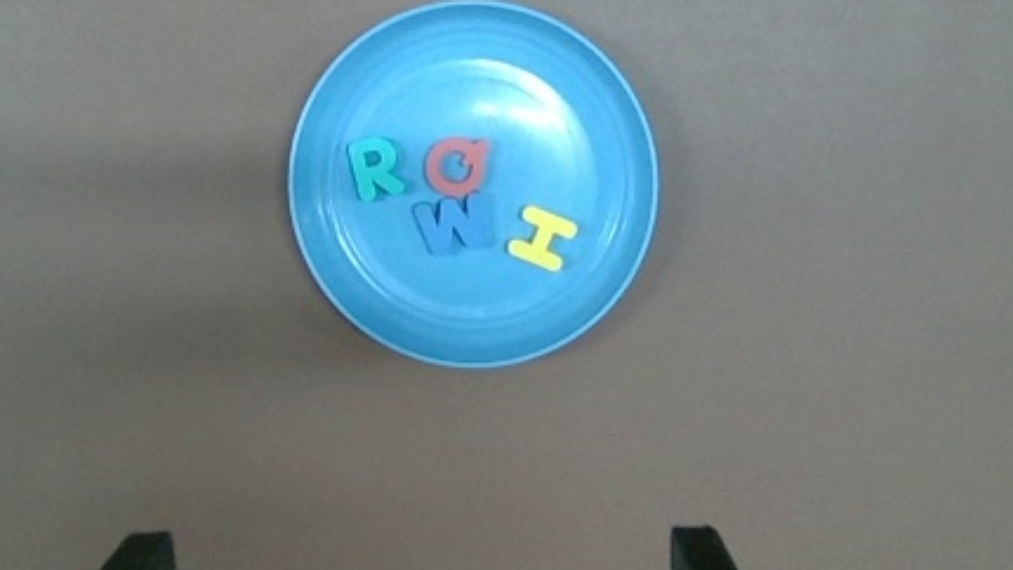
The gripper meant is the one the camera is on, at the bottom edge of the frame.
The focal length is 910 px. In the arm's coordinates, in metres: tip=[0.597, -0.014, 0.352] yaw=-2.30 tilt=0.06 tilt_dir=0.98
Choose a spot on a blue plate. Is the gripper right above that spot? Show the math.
Blue plate: pixel (472, 177)
Going straight down, the gripper lands at: (494, 246)
Offset right in the image ≈ -0.011 m
Offset up in the image ≈ 0.038 m
Image right, in the arm's axes = (cos(yaw), sin(yaw)) = (cos(-2.30), sin(-2.30)) = (-0.666, -0.746)
Image up, in the arm's axes = (-sin(yaw), cos(yaw)) = (0.746, -0.666)
Move = offset right × image right + offset up × image up = -0.011 × (-0.666, -0.746) + 0.038 × (0.746, -0.666) = (0.036, -0.017) m
Goal = tip + move = (0.597, -0.014) + (0.036, -0.017) = (0.633, -0.031) m
Distance to move = √(0.036² + (-0.017)²) = 0.040 m
Lined up (within 0.02 m)? 0.040 ≥ 0.02, so no
